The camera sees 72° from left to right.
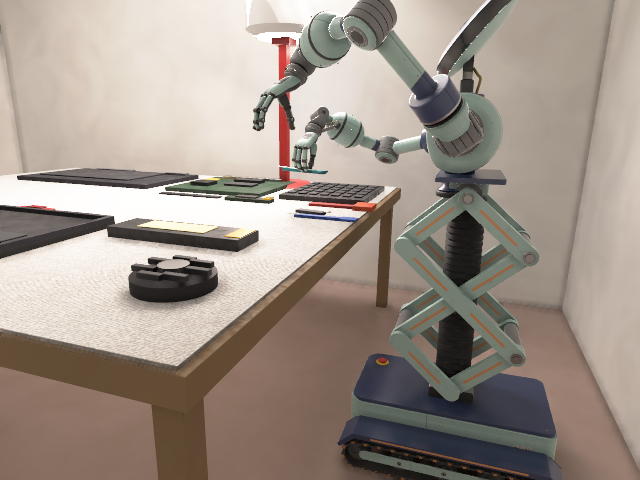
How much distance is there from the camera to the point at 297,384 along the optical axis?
1871 mm

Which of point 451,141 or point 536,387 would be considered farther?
point 536,387

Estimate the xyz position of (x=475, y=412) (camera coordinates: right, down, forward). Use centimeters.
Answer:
(48.8, 54.1, 138.8)

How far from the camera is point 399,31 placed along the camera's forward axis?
102.04 inches

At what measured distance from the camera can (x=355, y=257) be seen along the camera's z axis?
301.7 cm

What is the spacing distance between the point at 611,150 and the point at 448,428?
153.0 centimetres

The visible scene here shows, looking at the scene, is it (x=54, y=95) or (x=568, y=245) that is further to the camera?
(x=54, y=95)

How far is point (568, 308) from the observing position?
252.8 cm

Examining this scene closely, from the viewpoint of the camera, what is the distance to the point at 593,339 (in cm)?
202.8

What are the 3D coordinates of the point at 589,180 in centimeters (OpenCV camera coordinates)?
(143.9, -31.8, 236.3)

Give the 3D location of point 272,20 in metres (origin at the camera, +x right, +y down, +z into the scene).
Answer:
(-0.227, -1.049, 2.115)

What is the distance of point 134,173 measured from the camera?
8.658 ft

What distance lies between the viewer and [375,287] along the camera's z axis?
2.992 m

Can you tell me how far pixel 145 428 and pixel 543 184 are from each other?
7.732ft

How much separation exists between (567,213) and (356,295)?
52.23 inches

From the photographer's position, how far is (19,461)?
1.427 meters

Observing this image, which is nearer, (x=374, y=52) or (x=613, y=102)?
(x=613, y=102)

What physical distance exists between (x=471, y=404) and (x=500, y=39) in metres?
1.989

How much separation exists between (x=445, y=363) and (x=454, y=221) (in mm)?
473

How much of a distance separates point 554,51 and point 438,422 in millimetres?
2064

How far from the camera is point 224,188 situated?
2.194 metres

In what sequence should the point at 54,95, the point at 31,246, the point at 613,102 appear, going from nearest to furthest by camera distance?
the point at 31,246 → the point at 613,102 → the point at 54,95

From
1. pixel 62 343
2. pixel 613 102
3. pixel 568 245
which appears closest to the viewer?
pixel 62 343
